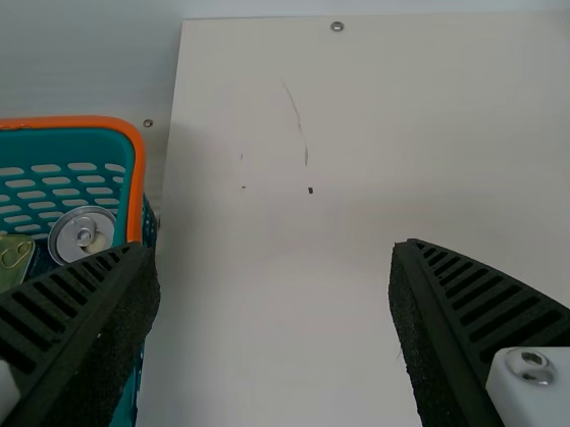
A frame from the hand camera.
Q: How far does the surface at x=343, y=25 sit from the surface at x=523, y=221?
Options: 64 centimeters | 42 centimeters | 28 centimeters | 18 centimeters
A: 28 centimeters
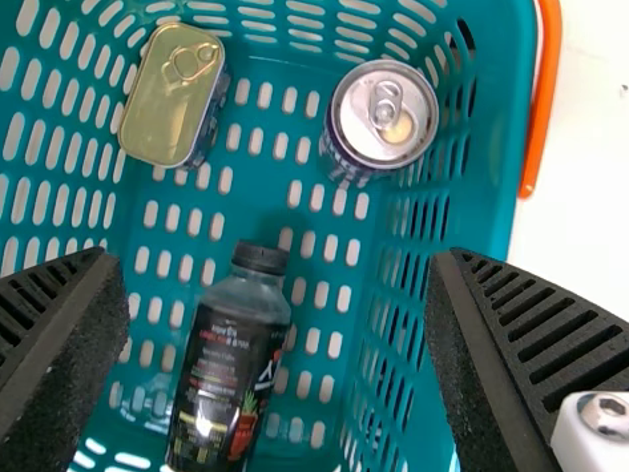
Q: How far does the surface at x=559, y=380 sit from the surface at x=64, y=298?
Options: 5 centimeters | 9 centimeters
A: 9 centimeters
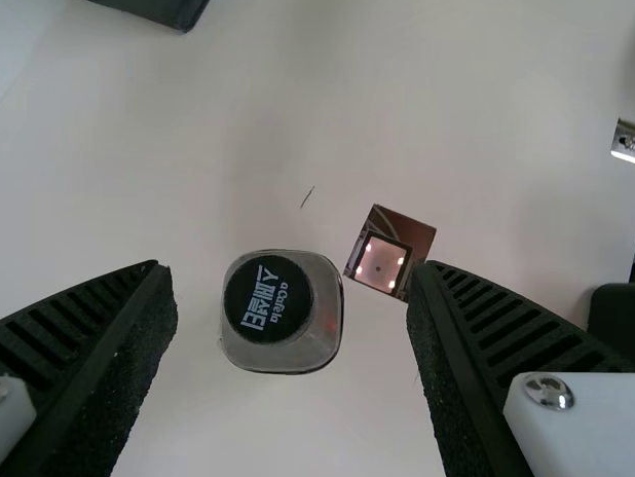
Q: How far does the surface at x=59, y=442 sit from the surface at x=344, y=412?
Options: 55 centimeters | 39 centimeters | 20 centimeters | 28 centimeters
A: 28 centimeters
